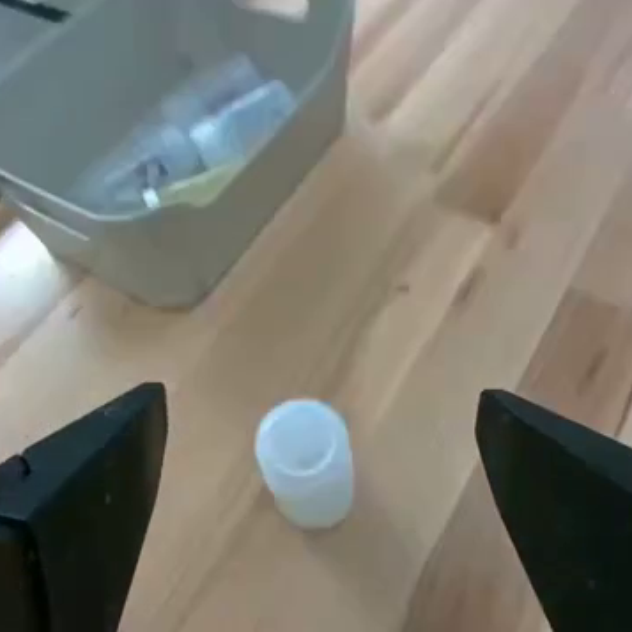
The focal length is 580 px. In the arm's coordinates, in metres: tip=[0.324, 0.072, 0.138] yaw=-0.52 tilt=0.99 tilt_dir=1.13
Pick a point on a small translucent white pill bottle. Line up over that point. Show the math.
Small translucent white pill bottle: at (303, 454)
Where the gripper would land: (349, 580)
Gap right in the picture: about -0.012 m
Gap up in the picture: about 0.027 m
Picture right, in the arm's axes = (cos(yaw), sin(yaw)) = (cos(-0.52), sin(-0.52)) = (0.868, -0.497)
Picture up, in the arm's axes = (-sin(yaw), cos(yaw)) = (0.497, 0.868)
Move = gap right * picture right + gap up * picture up = -0.012 * (0.868, -0.497) + 0.027 * (0.497, 0.868) = (0.003, 0.029) m
Target = tip + move = (0.324, 0.072) + (0.003, 0.029) = (0.327, 0.101) m
Distance to move = sqrt(0.003^2 + 0.029^2) = 0.029 m
Already lined up (within 0.02 m)? 0.029 >= 0.02, so no
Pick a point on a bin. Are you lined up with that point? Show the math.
Bin: at (68, 101)
Where the gripper would land: (349, 580)
Gap right in the picture: about -0.142 m
Gap up in the picture: about 0.247 m
Picture right, in the arm's axes = (cos(yaw), sin(yaw)) = (cos(-0.52), sin(-0.52)) = (0.868, -0.497)
Picture up, in the arm's axes = (-sin(yaw), cos(yaw)) = (0.497, 0.868)
Move = gap right * picture right + gap up * picture up = -0.142 * (0.868, -0.497) + 0.247 * (0.497, 0.868) = (0.000, 0.285) m
Target = tip + move = (0.324, 0.072) + (0.000, 0.285) = (0.324, 0.357) m
Distance to move = sqrt(0.000^2 + 0.285^2) = 0.285 m
Lined up (within 0.02 m)? 0.285 >= 0.02, so no
